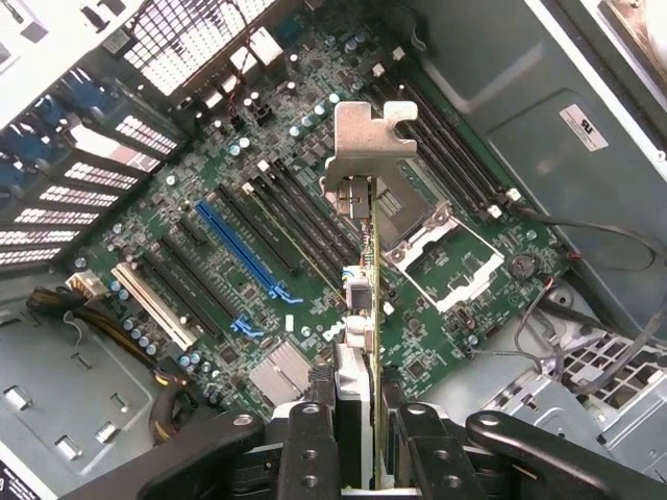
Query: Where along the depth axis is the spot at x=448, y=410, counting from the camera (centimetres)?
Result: Approx. 36.9 centimetres
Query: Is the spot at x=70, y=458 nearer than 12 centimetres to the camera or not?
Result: No
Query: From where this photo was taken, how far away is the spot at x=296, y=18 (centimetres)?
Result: Approx. 32.1 centimetres
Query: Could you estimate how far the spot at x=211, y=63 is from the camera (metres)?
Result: Approx. 0.294 metres
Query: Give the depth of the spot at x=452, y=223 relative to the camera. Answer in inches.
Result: Approx. 12.9 inches
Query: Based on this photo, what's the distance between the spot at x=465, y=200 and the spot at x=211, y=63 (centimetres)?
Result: Approx. 22.2 centimetres
